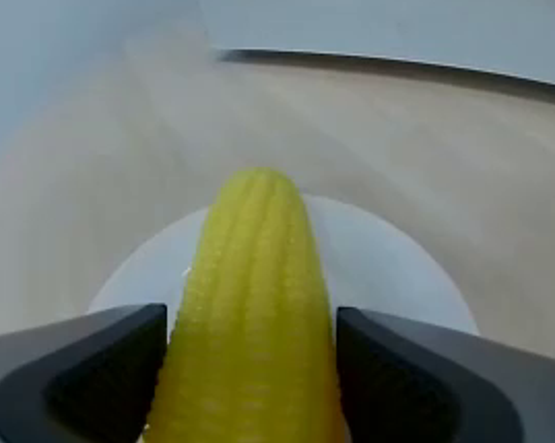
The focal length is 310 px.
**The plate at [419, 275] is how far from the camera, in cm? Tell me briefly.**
Looking through the camera, the plate at [419, 275] is about 12.4 centimetres away.

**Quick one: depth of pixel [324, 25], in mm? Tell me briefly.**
Pixel [324, 25] lies at roughly 203 millimetres from the camera.

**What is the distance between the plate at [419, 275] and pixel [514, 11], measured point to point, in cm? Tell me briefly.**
Measured in 3D, the distance from the plate at [419, 275] to pixel [514, 11] is 16.8 centimetres.

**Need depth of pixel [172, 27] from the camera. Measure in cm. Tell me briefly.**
From the lens, pixel [172, 27] is about 41.1 centimetres away.

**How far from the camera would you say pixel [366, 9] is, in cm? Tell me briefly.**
Along the camera's viewing axis, pixel [366, 9] is 18.0 centimetres out.

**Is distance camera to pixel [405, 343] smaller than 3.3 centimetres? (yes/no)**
No.

